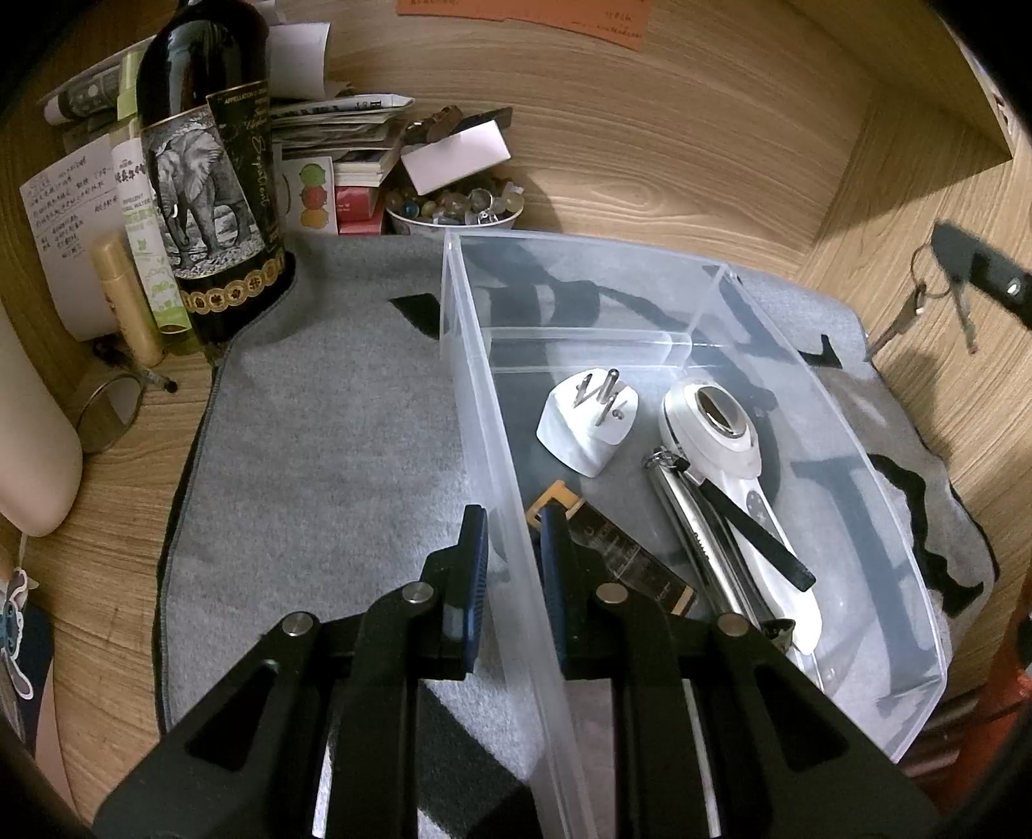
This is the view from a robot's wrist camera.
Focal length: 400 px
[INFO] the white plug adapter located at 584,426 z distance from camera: 157 millimetres
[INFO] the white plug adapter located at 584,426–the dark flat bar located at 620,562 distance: 55 millimetres
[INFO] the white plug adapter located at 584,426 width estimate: 36 millimetres
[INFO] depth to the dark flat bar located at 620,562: 139 millimetres
